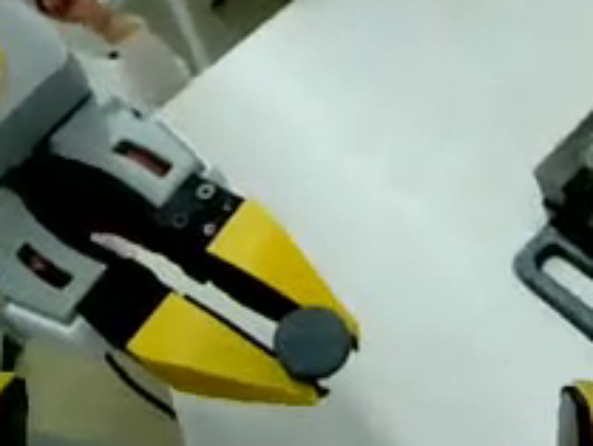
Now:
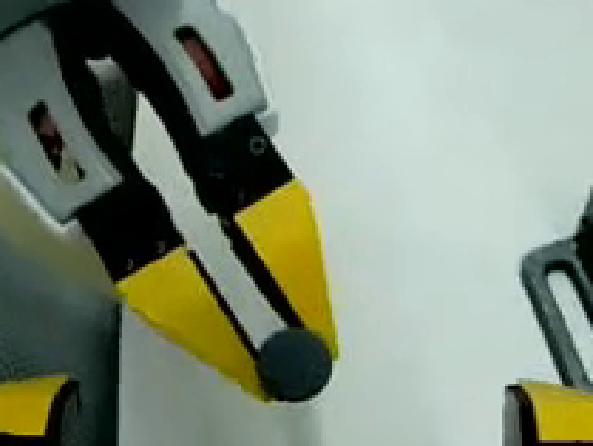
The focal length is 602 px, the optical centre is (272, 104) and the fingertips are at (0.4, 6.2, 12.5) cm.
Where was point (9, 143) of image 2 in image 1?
[10, 285]
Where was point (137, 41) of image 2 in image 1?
[85, 169]
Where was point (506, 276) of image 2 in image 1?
[508, 283]
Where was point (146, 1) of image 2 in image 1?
[82, 140]
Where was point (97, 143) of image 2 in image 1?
[78, 250]
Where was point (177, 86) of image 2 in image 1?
[126, 183]
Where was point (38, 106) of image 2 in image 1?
[23, 247]
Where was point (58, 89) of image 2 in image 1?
[34, 228]
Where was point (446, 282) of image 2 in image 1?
[467, 314]
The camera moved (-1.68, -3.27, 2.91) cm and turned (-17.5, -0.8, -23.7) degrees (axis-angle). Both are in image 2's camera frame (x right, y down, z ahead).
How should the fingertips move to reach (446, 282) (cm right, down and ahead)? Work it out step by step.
Same point in image 1: (467, 314)
Lens distortion: too large to triangulate
Depth by eye ≈ 24.3 cm
Right of the camera ≈ 7.5 cm
Down from the camera ≈ 7.7 cm
From the fingertips = (right, down, depth) - fingertips = (7.5, 7.7, 24.3) - (0.4, 6.2, 12.5) = (7.1, 1.5, 11.8) cm
Would the fingertips close on that exact spot? no
